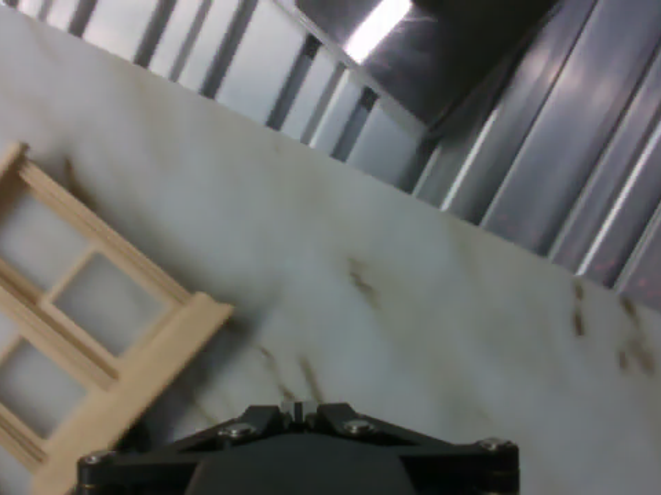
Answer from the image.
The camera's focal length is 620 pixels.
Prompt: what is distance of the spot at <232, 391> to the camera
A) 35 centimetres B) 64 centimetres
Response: A

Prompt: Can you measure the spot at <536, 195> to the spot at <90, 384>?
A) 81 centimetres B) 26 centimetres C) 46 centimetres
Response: B

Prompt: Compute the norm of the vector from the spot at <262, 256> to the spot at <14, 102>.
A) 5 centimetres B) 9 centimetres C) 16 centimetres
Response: C

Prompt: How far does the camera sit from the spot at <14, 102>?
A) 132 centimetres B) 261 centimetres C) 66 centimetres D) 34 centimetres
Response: D

